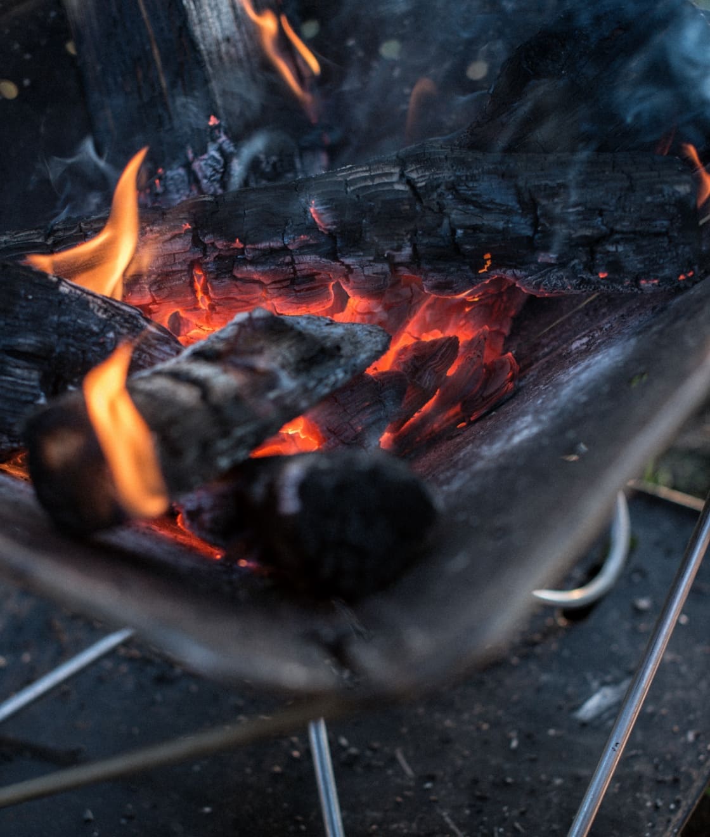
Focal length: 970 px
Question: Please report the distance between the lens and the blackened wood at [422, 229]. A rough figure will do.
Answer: 69 centimeters

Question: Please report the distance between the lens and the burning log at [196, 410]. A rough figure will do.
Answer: 52 centimeters

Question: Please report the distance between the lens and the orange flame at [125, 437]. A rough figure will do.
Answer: 50 centimeters

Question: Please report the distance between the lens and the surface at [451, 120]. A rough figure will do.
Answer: 89 centimeters

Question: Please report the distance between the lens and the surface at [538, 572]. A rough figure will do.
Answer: 45 centimeters

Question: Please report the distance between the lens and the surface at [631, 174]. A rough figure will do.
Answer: 69 centimeters

